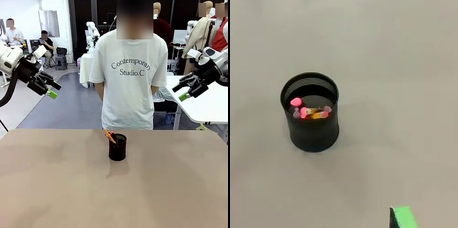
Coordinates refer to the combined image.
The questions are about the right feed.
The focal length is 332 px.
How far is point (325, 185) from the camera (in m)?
0.500
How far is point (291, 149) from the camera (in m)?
0.537
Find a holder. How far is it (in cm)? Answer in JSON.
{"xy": [310, 126], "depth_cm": 46.4}
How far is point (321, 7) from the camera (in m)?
0.697
